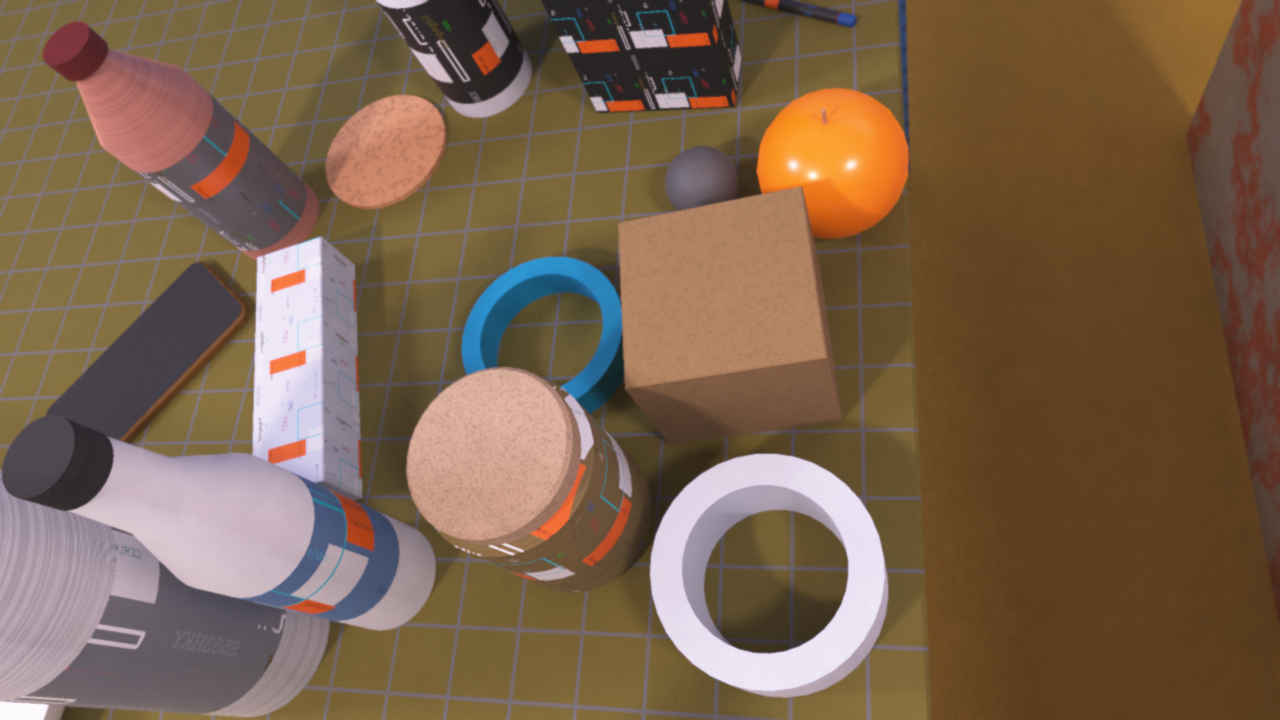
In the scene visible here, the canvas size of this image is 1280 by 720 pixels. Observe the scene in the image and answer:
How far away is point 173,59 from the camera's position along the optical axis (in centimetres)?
75.8

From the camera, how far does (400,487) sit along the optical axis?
21.06 inches

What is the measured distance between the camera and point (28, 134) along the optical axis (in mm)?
774

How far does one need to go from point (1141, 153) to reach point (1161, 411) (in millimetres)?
347

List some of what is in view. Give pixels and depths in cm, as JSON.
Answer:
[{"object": "coaster", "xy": [386, 152], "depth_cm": 64.1}, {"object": "bottle", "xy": [232, 524], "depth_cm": 36.8}]

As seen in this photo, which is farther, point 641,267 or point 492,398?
point 641,267

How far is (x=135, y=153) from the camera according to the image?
0.524 meters

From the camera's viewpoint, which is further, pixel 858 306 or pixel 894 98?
pixel 894 98

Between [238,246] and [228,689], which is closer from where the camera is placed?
[228,689]

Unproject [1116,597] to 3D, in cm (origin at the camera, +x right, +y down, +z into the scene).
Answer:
(50.6, 25.2, 96.0)

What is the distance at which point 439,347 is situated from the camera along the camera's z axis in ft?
1.859

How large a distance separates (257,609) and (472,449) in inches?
6.44

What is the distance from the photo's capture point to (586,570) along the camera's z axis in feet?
1.444

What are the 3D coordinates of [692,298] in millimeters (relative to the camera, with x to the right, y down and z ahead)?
(25, -29, 430)

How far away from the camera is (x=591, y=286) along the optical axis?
52.4 cm

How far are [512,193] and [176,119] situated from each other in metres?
0.201

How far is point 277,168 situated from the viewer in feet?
1.976

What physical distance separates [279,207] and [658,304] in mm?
313
